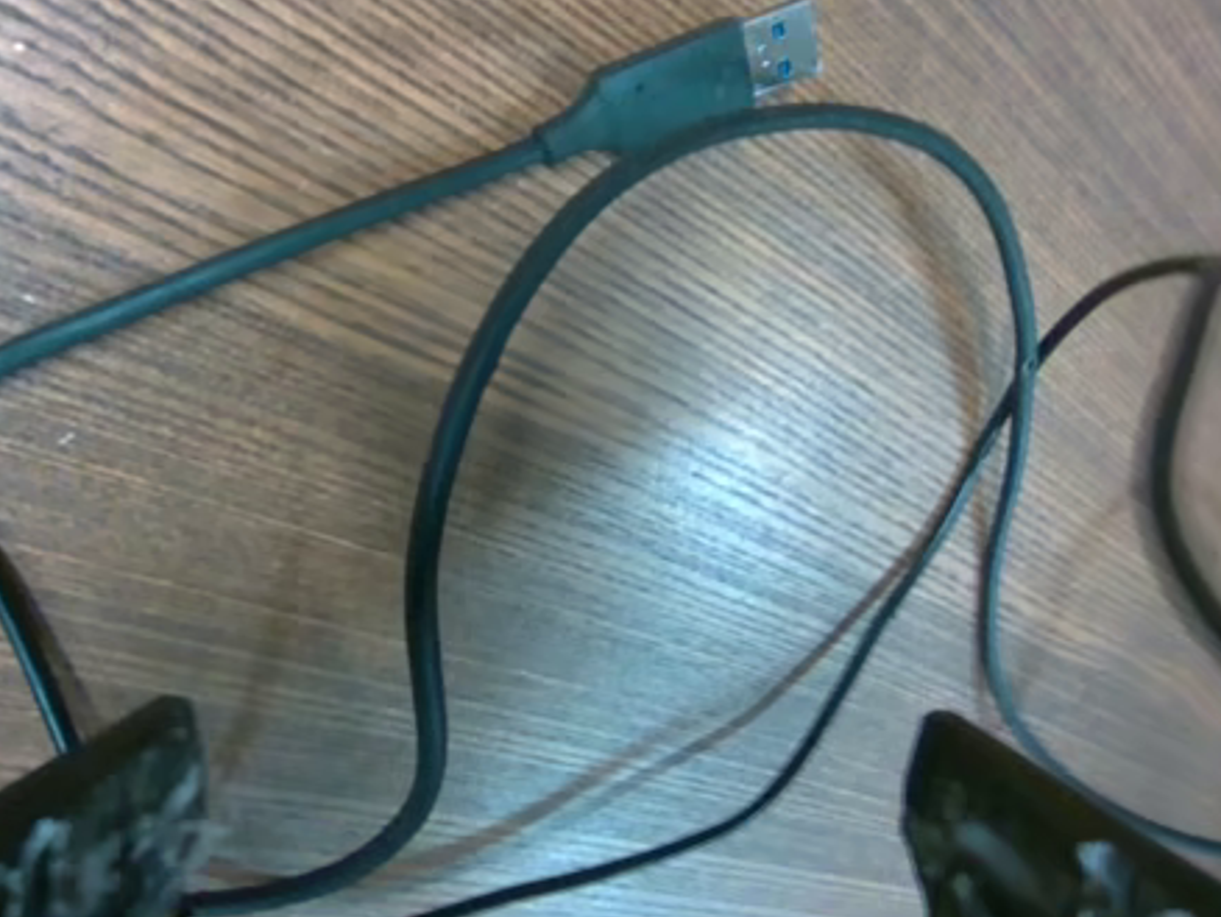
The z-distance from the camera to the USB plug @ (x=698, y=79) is 14.8 centimetres.
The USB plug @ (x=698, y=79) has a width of 1.3 centimetres.
